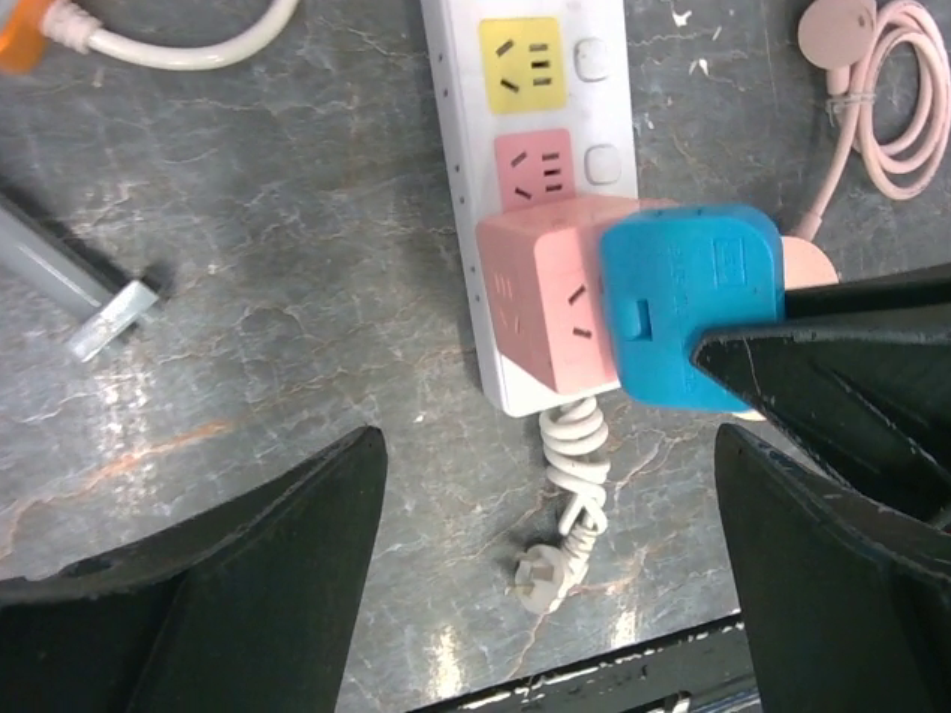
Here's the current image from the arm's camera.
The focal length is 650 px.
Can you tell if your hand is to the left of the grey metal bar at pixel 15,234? No
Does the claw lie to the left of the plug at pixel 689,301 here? Yes
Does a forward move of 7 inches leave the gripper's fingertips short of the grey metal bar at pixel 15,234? No
